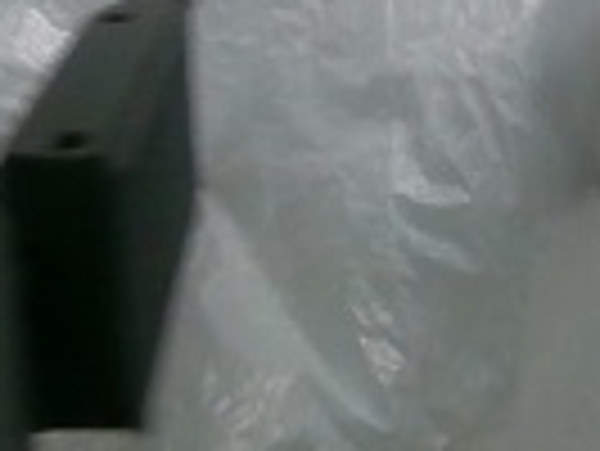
| the spot at pixel (254, 105) depth (centimetres) | 11.5 |
| the spot at pixel (354, 191) distance to camera (centimetres) | 12.3 |
| camera-to-spot at pixel (534, 241) distance (centimetres) | 11.8 |
| camera depth of the spot at pixel (236, 403) (centimetres) | 12.6 |
| sensor-to-spot at pixel (268, 78) distance (centimetres) | 11.5 |
| camera depth of the spot at pixel (309, 277) (centimetres) | 12.4 |
